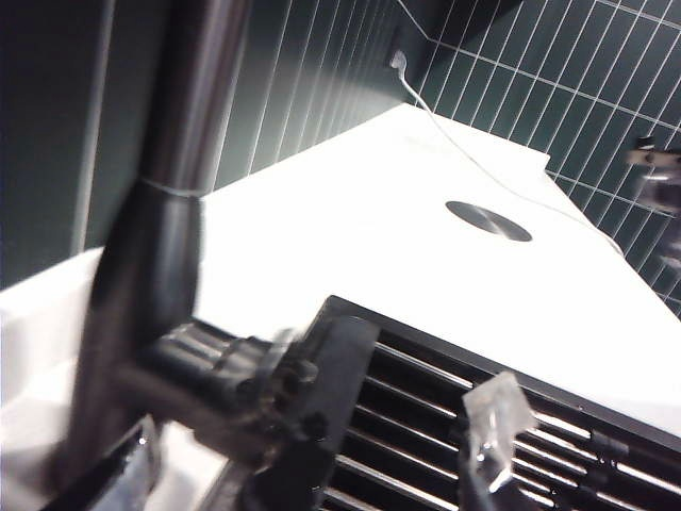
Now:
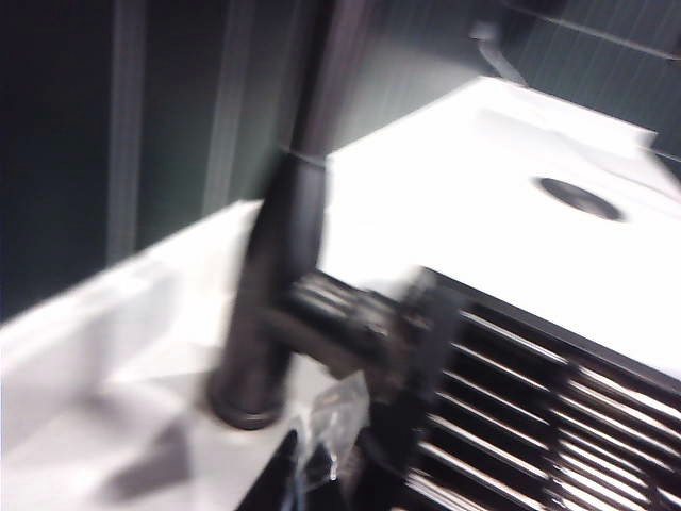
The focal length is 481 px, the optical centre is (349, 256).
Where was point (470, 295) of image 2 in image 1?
[376, 321]
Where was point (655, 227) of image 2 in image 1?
[554, 244]
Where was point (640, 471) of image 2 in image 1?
[548, 490]
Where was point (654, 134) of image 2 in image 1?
[548, 157]
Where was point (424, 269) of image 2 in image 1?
[329, 297]
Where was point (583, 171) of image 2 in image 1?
[488, 193]
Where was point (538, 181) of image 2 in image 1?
[450, 205]
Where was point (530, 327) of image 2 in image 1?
[439, 353]
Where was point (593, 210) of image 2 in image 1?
[497, 230]
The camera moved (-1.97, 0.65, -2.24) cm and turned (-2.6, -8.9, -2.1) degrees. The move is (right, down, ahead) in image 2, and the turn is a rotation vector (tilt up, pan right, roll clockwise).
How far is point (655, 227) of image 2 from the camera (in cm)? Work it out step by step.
Same point in image 1: (554, 244)
Lens distortion: small
With the camera's turn undone = (554, 244) rotated by (2.6, 8.9, 2.1) degrees = (651, 230)
Disparity in x = 651 − 655 = -4 px, too small to triangulate
Depth ≈ 83.7 cm
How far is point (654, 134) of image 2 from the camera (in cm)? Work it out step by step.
Same point in image 1: (548, 157)
Lens distortion: small
With the camera's turn undone = (548, 157) rotated by (2.6, 8.9, 2.1) degrees = (650, 134)
Disparity in x = 650 − 654 = -4 px, too small to triangulate
Depth ≈ 180.6 cm
